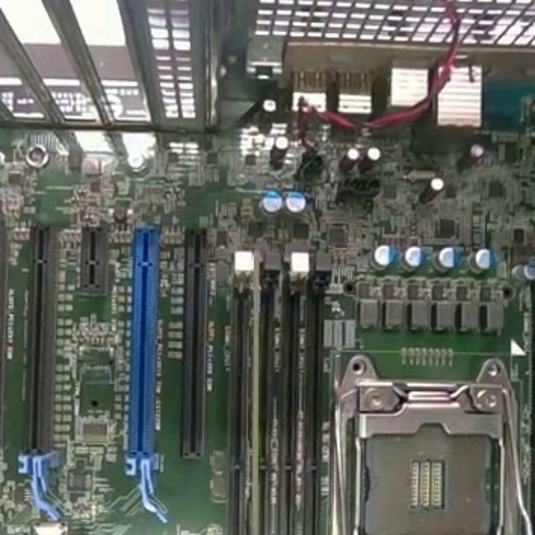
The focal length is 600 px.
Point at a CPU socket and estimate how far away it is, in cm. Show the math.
Position in the image: (426, 482)
Opposite edges: (331, 483), (520, 483)
Size in the image = 520 − 331 = 189 px
Physical size ≈ 7.8 cm
Depth = focal length × physical size ÷ size in the image = 600 × 7.8 ÷ 189 = 24.8 cm
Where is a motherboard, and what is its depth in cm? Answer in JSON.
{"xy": [147, 354], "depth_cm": 24.0}
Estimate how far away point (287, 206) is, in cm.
23.9
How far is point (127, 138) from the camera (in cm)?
24.7
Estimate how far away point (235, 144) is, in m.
0.248
